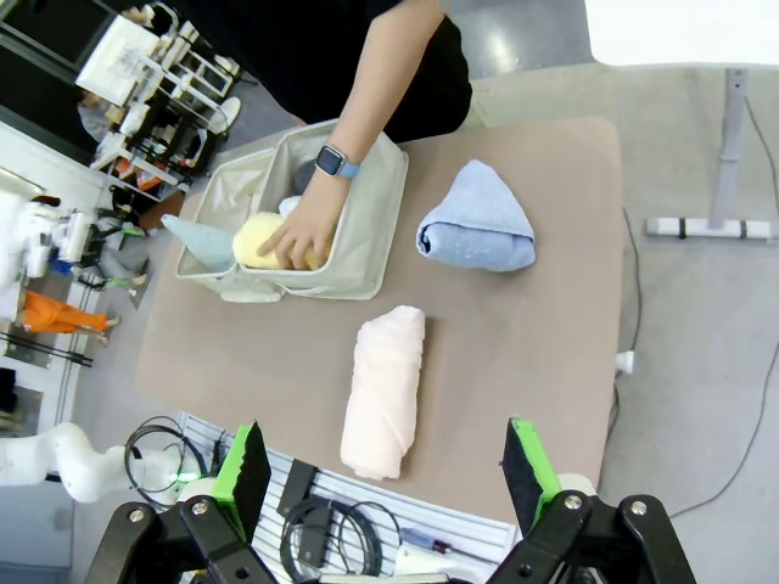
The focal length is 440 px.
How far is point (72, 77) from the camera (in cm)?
316.7
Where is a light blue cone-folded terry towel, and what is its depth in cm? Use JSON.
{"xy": [480, 228], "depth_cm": 51.1}
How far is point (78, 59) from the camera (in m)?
3.148
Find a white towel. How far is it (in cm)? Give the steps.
Pixel: (380, 426)
Edges: (372, 479), (396, 307)
Size in pixels = √((396 - 372)² + (479 - 307)²) = 174 px
True size ≈ 23.8 cm
Depth = focal length · true size / size in pixels = 440 · 23.8 / 174 = 60.2 cm
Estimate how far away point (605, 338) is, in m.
0.510
